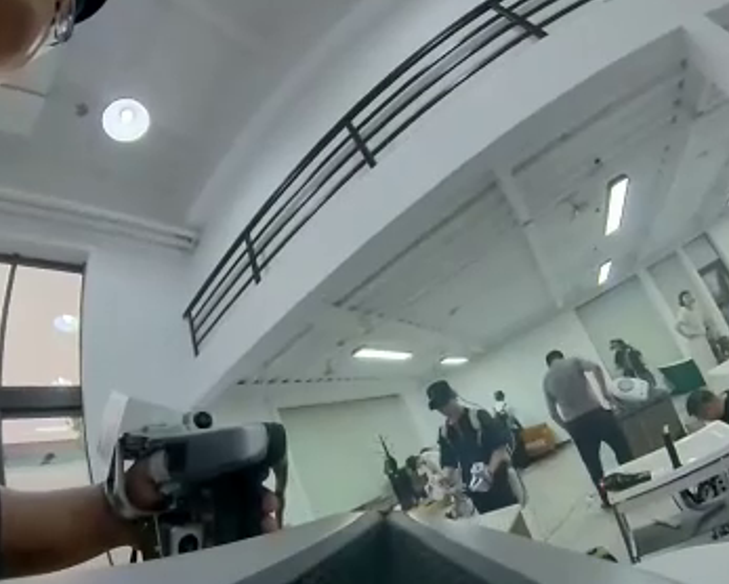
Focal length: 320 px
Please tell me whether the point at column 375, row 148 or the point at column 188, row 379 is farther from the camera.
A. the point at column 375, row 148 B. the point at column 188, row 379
B
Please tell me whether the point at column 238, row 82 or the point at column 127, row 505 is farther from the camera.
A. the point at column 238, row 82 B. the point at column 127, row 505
A
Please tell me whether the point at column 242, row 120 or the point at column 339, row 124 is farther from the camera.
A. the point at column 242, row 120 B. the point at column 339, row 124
A
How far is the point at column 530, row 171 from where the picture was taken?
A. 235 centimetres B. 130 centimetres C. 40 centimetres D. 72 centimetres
A
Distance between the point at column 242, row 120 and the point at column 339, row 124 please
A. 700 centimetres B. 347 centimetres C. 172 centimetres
C
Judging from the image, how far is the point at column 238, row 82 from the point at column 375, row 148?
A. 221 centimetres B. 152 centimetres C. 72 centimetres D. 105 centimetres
A
